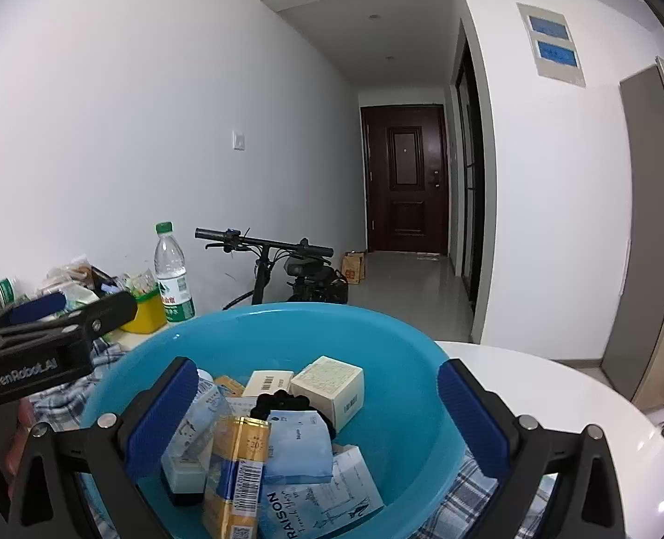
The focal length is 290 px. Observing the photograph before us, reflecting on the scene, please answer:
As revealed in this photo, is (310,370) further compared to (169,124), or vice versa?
(169,124)

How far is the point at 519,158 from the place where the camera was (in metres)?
1.04

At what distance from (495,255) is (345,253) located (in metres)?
1.79

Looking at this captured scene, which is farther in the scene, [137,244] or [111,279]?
[137,244]

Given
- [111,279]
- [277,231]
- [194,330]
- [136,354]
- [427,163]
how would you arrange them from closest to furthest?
1. [136,354]
2. [194,330]
3. [111,279]
4. [277,231]
5. [427,163]

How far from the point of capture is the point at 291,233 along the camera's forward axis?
177.2 cm

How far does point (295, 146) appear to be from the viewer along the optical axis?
5.737 feet

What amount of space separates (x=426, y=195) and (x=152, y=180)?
3591 millimetres

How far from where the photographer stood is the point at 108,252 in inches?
25.69

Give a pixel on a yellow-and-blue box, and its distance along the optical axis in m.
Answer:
(236,477), 0.111 m

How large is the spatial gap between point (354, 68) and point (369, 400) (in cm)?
335.4

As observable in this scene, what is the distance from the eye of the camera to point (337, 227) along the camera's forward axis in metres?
2.58

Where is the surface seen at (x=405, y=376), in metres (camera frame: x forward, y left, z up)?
(0.254, -0.072, -0.102)

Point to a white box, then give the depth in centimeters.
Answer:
(328,387), 24.7 centimeters

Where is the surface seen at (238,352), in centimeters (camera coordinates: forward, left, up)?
(33.0, 11.6, -10.3)

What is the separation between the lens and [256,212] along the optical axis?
4.633ft

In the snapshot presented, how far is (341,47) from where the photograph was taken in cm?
208.9

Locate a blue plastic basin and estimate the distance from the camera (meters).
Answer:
(400,384), 0.255 meters

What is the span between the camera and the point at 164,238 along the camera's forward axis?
43.5 centimetres

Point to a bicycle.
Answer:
(262, 275)

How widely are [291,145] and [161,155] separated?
1.04 meters

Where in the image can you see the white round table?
[571,407]

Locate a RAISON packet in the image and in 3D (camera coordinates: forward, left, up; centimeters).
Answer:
(316, 510), at (13.0, 0.7, -15.0)
